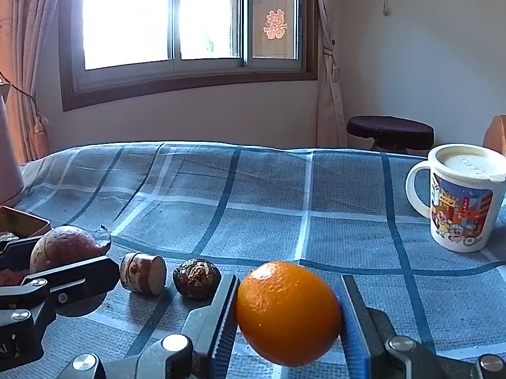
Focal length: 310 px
the blue checked cloth depth estimate:
14 inches.
depth to the brownish round fruit at x=288, y=312:
4 inches.
the mug at x=471, y=177 camera range:
10 inches.
